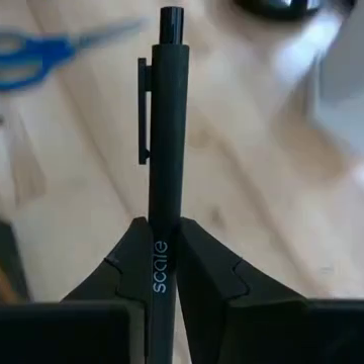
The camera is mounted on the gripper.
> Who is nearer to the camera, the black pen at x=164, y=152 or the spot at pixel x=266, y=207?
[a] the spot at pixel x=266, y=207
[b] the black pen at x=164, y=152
[b]
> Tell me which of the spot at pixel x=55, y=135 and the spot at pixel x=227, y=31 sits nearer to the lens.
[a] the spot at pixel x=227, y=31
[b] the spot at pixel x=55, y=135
[b]
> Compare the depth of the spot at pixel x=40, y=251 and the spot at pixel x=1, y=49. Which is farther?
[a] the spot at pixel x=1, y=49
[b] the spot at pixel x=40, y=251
[a]
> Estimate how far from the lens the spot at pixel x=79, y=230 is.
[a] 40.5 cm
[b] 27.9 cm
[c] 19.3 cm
[b]
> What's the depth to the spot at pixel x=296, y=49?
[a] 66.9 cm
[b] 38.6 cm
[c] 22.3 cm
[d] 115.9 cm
[b]
